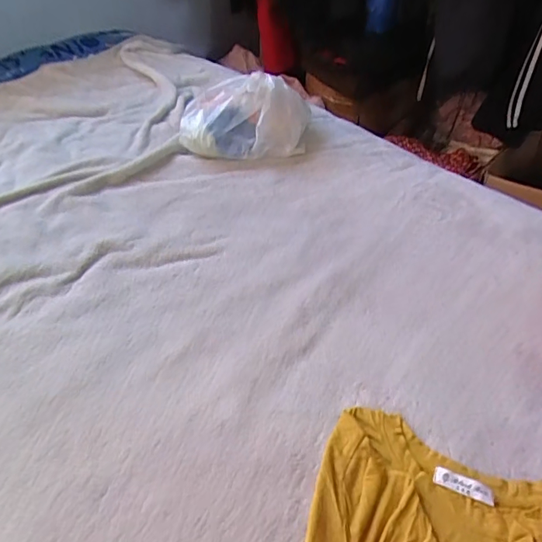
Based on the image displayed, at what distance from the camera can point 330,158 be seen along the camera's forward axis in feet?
2.854

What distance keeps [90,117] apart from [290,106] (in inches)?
16.41

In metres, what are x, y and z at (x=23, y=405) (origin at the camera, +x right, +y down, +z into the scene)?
(-0.269, 0.146, 0.493)

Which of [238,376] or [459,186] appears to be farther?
[459,186]

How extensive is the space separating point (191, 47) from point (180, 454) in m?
1.266

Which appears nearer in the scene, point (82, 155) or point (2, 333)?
point (2, 333)

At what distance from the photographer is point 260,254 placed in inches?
26.89

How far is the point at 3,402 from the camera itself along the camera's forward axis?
1.623 feet

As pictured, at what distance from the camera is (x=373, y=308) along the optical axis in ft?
2.024

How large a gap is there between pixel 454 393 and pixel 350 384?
12.1cm

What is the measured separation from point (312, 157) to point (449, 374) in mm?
482

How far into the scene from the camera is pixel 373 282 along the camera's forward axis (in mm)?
653

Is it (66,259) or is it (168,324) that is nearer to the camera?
(168,324)

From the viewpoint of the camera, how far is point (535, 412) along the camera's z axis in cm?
51.3

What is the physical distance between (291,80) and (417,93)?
1.293ft

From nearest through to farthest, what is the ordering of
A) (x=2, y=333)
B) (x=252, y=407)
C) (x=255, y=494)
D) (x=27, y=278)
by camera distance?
1. (x=255, y=494)
2. (x=252, y=407)
3. (x=2, y=333)
4. (x=27, y=278)

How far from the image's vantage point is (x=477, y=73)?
1.073 metres

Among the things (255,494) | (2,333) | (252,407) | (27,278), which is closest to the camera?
(255,494)

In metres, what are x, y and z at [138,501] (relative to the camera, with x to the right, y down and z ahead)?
(-0.125, 0.218, 0.430)

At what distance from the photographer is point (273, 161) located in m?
0.846

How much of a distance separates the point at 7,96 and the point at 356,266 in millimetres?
805

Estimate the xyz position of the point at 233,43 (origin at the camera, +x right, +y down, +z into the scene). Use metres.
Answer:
(-0.120, -0.727, 1.451)

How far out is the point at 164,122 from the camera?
921 millimetres
